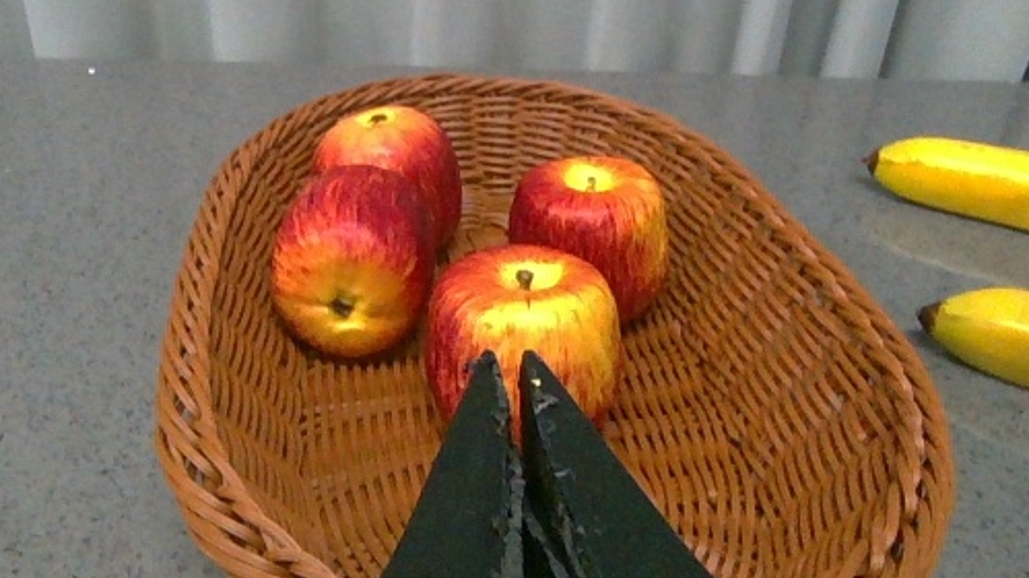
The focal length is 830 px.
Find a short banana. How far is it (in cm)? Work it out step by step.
Position in the image: (1017, 335)
Opposite edges: (994, 374), (1010, 287)
Size in pixels = sqrt((1010 - 994)^2 + (374 - 287)^2) = 88 px
Actual size ≈ 3.8 cm
Distance = focal length * actual size / size in pixels = 830 * 3.8 / 88 = 35.8 cm
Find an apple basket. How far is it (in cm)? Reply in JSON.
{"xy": [778, 418], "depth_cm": 28.6}
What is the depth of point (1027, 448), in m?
0.317
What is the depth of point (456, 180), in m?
0.389
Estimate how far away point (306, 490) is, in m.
0.271
